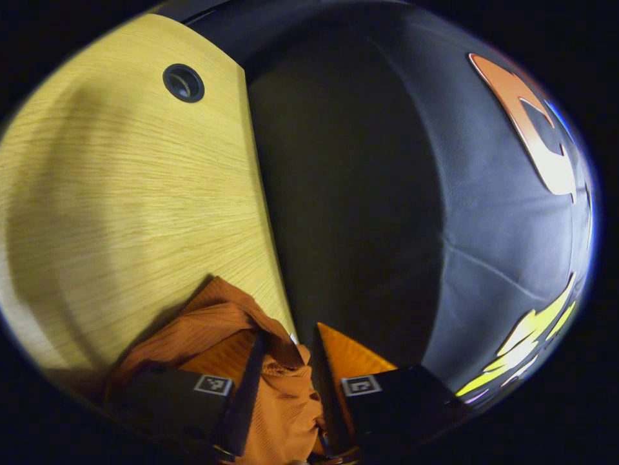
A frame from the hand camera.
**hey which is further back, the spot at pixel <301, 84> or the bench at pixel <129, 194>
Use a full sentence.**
Checking the spot at pixel <301, 84> against the bench at pixel <129, 194>, the farther from the camera turns out to be the spot at pixel <301, 84>.

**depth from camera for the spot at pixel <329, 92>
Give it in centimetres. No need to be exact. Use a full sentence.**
The distance from the camera to the spot at pixel <329, 92> is 18 cm.

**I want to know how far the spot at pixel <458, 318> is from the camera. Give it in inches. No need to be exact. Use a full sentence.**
The range from the camera to the spot at pixel <458, 318> is 7 in.

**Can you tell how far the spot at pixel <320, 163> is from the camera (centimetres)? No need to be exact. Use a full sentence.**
Looking through the camera, the spot at pixel <320, 163> is about 21 cm away.

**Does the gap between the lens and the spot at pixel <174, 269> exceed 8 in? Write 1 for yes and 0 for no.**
0

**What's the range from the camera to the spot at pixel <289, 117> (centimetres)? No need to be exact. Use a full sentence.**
Relative to the camera, the spot at pixel <289, 117> sits at a depth of 21 cm.

